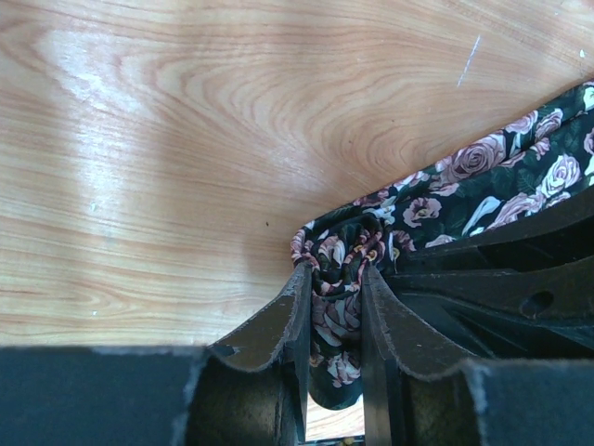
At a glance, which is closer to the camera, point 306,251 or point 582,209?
point 582,209

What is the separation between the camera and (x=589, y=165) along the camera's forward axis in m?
0.20

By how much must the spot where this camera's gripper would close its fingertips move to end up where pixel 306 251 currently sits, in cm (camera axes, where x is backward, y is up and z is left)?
(-0.8, 0.8, 1.2)

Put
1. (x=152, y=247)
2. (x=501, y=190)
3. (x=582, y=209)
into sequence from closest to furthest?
(x=582, y=209), (x=152, y=247), (x=501, y=190)

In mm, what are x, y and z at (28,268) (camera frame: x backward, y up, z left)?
(-151, -16, 94)

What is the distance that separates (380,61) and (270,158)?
0.195ft

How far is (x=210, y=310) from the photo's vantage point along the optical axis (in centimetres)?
17.7

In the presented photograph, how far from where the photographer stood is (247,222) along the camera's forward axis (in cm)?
16.8

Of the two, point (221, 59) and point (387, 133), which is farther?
point (387, 133)

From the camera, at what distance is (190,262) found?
0.17 meters

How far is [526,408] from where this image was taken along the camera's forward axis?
0.03 meters

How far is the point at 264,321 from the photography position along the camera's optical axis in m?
0.09

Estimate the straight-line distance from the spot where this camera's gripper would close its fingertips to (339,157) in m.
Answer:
0.05

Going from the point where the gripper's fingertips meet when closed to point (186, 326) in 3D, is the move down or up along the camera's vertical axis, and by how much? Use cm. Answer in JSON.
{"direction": "down", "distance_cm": 2.5}

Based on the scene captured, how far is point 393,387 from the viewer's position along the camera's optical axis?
0.05 metres

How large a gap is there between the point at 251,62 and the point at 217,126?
1.03 inches

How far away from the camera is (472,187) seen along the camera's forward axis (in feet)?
0.59

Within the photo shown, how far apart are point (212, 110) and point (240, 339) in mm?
95

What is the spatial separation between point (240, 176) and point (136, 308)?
67mm

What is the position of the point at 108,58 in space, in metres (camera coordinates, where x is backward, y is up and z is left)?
(-0.136, 0.053, 0.060)

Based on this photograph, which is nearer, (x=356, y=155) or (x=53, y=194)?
(x=53, y=194)

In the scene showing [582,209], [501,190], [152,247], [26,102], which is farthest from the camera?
[501,190]

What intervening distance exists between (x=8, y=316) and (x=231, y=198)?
0.09m

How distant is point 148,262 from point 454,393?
0.15 m

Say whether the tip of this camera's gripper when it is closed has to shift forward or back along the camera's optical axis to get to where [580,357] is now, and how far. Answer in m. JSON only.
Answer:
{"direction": "back", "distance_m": 0.052}

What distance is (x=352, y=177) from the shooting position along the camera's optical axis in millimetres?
175

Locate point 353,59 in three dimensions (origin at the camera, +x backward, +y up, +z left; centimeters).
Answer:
(-15.8, 6.4, -2.2)
